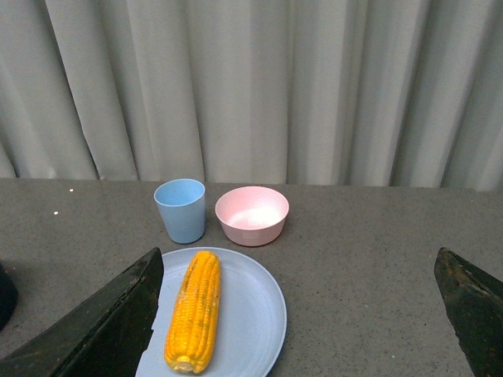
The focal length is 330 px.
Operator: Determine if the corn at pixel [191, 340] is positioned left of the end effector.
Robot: yes
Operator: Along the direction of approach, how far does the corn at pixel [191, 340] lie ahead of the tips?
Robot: Looks like 12.7 cm.
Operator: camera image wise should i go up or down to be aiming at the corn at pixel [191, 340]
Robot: In the picture, down.
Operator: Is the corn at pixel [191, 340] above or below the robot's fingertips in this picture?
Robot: In the picture, the corn at pixel [191, 340] is below the robot's fingertips.
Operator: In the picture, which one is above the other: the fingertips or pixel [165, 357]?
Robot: The fingertips appear above pixel [165, 357] in the picture.
